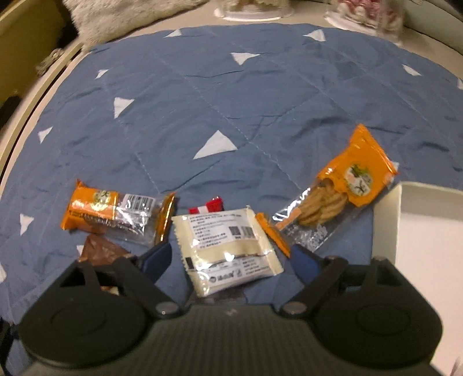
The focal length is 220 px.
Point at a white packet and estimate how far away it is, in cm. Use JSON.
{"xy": [228, 248], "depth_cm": 15.0}
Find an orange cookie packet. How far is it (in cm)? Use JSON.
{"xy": [344, 188], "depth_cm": 14.7}
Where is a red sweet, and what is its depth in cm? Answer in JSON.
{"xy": [213, 205], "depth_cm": 18.3}
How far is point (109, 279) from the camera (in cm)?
7.3
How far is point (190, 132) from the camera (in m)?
0.22
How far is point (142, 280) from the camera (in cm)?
6.9
